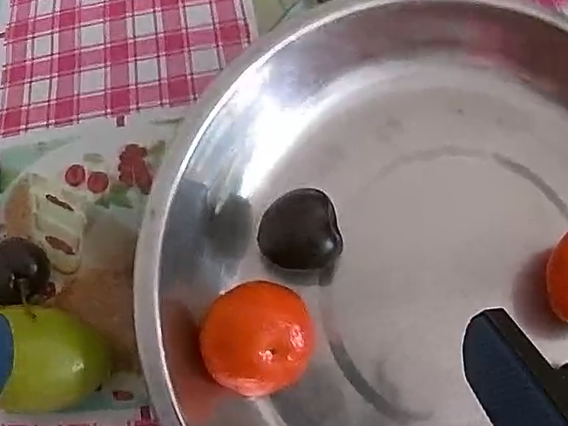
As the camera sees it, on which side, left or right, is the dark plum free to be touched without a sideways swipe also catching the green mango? right
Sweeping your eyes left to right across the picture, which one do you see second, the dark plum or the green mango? the dark plum
